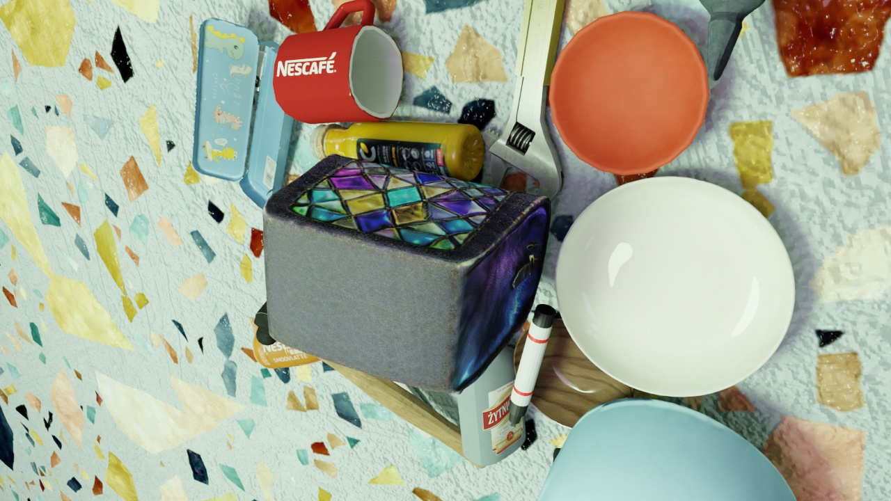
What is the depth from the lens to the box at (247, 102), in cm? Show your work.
Edge pixels: (252, 31), (243, 192)
Actual span across the line of sight ~ 18.4 cm
Span in pixels = sqrt((252 - 243)**2 + (192 - 31)**2) = 161 px
Focal length ~ 640 px
Distance = focal length * actual span / span in pixels = 640 * 18.4 / 161 = 73.1 cm
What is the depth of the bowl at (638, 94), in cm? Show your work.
Edge pixels: (629, 11), (629, 176)
Actual span across the line of sight ~ 12.9 cm
Span in pixels = 176 - 11 = 165 px
Distance = focal length * actual span / span in pixels = 640 * 12.9 / 165 = 50.0 cm
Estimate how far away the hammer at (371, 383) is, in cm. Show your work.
Edge pixels: (253, 325), (462, 448)
Actual span across the line of sight ~ 27.1 cm
Span in pixels = sqrt((462 - 253)**2 + (448 - 325)**2) = 243 px
Distance = focal length * actual span / span in pixels = 640 * 27.1 / 243 = 71.4 cm
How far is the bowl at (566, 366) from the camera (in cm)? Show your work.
Edge pixels: (523, 332), (597, 405)
Actual span across the line of sight ~ 10.0 cm
Span in pixels = sqrt((597 - 523)**2 + (405 - 332)**2) = 104 px
Distance = focal length * actual span / span in pixels = 640 * 10.0 / 104 = 61.5 cm
